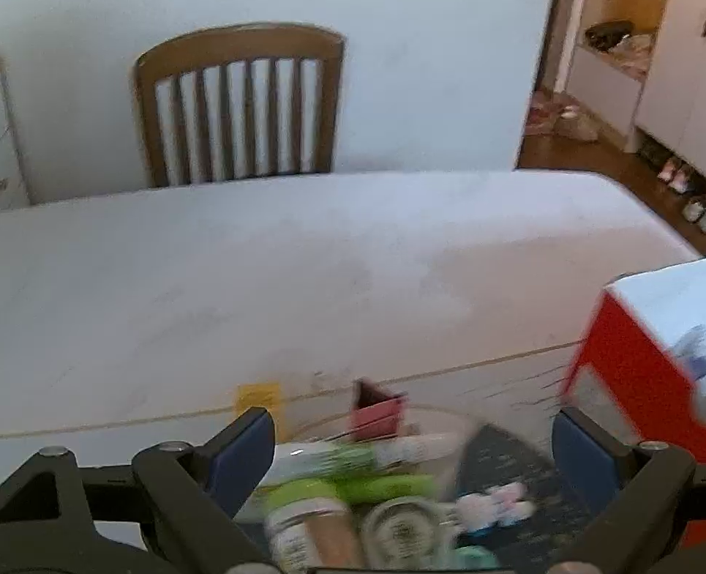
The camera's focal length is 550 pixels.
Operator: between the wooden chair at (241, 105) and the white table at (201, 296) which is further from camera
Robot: the wooden chair
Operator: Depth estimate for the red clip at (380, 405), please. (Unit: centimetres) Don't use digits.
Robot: thirty-two centimetres
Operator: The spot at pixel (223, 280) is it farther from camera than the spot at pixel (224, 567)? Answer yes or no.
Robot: yes
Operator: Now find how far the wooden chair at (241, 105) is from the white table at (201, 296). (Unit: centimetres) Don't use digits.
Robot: eighty-four centimetres
